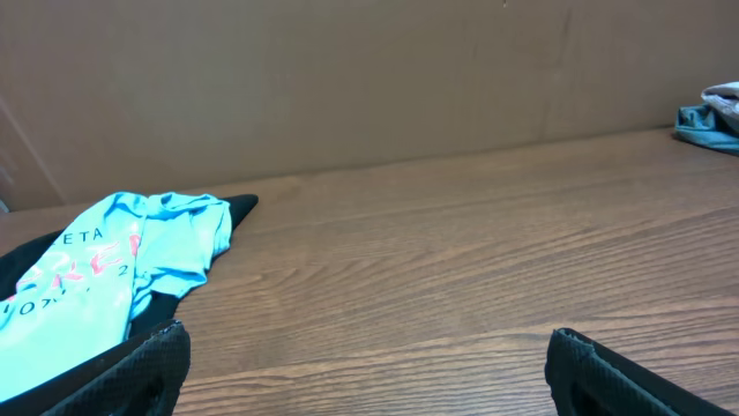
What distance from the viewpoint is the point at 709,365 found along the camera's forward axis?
0.261m

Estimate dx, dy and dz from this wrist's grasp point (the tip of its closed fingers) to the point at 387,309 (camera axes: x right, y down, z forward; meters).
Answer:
(0.016, 0.056, 0.242)

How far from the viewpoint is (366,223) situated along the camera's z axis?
0.468m

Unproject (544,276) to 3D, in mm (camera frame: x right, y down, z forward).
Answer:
(165, 64, 356)

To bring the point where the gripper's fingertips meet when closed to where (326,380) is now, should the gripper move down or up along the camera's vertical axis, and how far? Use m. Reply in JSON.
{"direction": "down", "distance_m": 0.094}

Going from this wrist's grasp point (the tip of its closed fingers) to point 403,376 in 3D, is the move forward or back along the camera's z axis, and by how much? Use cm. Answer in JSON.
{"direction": "forward", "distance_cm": 18.1}

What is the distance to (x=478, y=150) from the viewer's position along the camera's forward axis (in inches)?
25.01

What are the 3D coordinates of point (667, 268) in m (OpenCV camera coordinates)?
(0.279, 0.056, 0.349)

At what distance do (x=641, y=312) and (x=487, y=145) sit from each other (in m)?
0.379

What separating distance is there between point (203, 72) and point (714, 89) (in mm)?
743

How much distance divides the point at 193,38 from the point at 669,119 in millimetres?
779

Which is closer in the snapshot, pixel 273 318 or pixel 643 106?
pixel 273 318

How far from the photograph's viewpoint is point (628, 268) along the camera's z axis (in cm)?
35.5

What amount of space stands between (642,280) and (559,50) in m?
0.374

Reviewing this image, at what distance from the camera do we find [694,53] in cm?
59.4

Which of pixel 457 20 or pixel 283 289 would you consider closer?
pixel 283 289

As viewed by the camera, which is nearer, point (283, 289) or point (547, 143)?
point (283, 289)

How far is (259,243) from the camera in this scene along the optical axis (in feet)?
1.472

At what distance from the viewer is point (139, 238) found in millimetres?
419

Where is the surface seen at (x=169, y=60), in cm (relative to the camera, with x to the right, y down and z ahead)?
(-27.2, -20.0, 50.2)

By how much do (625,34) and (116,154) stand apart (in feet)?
2.597

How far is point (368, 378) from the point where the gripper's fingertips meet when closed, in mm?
204

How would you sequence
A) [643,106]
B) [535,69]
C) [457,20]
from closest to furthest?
[457,20], [535,69], [643,106]

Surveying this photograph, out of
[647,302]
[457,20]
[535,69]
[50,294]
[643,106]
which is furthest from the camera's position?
[643,106]

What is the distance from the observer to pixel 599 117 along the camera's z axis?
2.072 ft

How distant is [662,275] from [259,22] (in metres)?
0.535

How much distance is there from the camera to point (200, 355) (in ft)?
1.014
